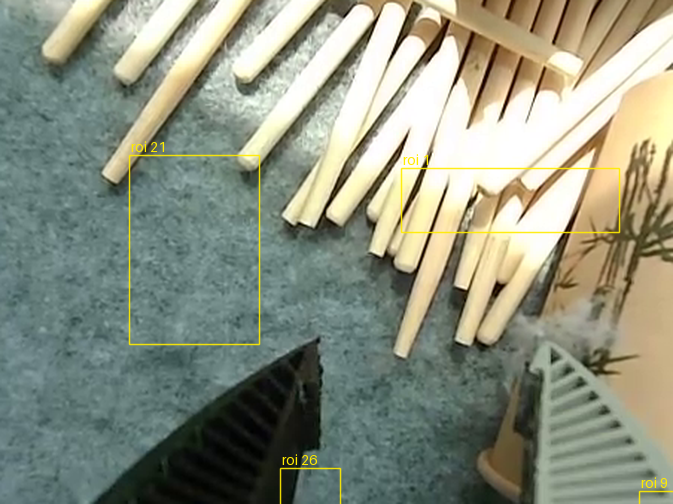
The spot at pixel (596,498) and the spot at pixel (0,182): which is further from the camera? The spot at pixel (0,182)
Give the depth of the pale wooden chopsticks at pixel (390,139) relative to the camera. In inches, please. About 7.5 inches
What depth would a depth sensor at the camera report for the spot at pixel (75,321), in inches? About 7.7 inches
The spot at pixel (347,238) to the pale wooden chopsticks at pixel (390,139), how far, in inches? About 1.2 inches
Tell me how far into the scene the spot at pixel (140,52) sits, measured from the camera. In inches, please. About 7.6 inches
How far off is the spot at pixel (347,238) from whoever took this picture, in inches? About 7.6 inches
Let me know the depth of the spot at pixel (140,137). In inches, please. About 7.6 inches
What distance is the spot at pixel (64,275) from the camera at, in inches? About 7.7 inches
